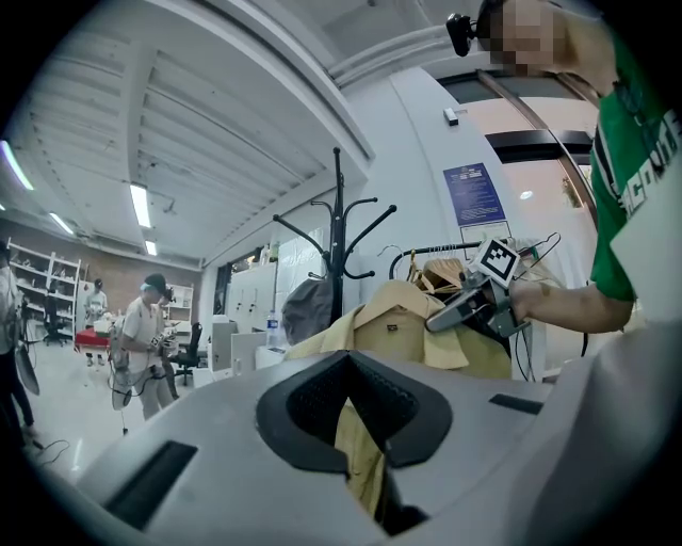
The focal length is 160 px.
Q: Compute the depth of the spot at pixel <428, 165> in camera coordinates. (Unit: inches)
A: 39.9 inches
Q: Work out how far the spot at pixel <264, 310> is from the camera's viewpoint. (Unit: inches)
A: 41.5 inches
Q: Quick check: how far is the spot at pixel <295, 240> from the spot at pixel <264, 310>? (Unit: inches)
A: 21.3 inches
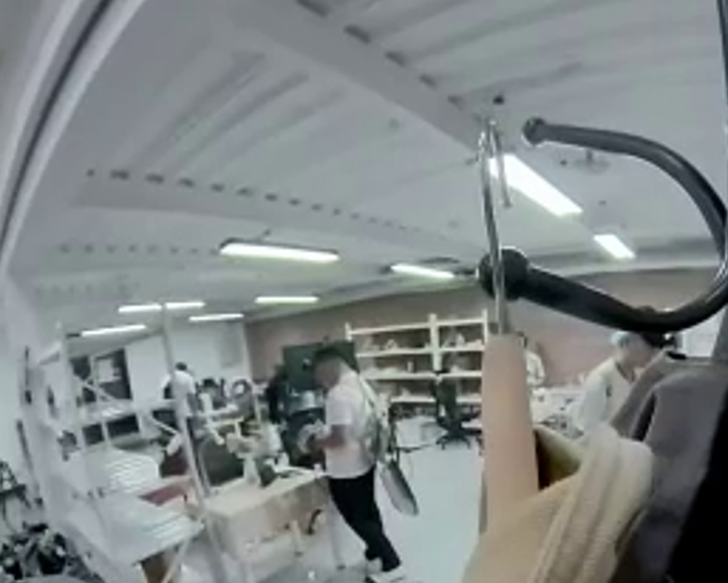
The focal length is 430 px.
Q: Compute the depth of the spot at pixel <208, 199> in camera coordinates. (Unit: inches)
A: 140.8 inches
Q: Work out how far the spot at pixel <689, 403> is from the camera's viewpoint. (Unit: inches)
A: 6.1 inches
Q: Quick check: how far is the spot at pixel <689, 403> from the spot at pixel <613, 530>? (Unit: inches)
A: 5.3 inches
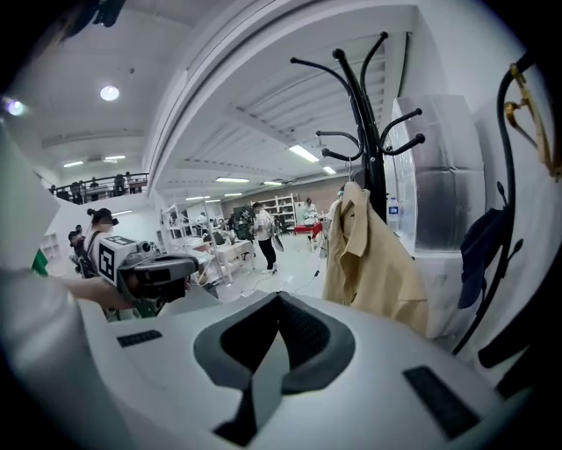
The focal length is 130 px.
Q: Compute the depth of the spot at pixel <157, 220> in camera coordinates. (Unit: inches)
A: 123.0 inches
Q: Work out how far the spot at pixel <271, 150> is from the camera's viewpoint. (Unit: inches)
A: 119.4 inches
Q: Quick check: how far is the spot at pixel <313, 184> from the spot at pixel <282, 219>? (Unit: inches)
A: 70.4 inches
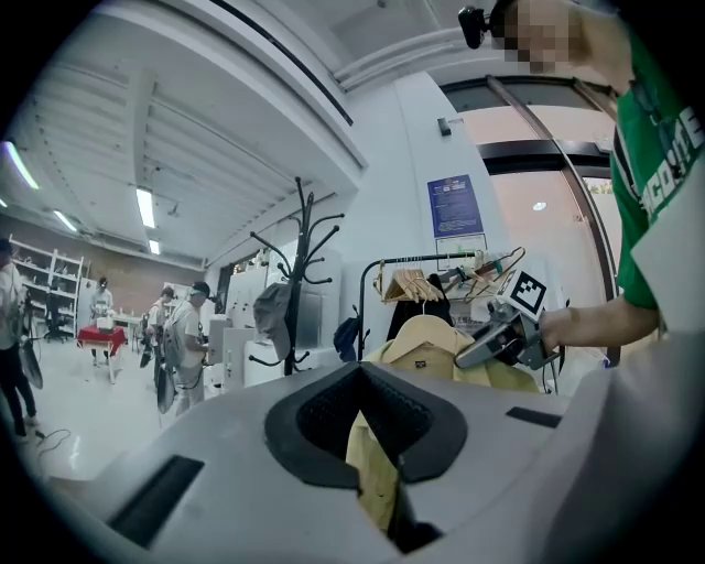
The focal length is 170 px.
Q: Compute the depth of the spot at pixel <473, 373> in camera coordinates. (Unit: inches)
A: 8.5 inches
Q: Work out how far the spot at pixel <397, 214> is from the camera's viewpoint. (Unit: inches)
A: 46.1 inches
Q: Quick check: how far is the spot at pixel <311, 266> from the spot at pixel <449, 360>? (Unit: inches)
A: 35.1 inches
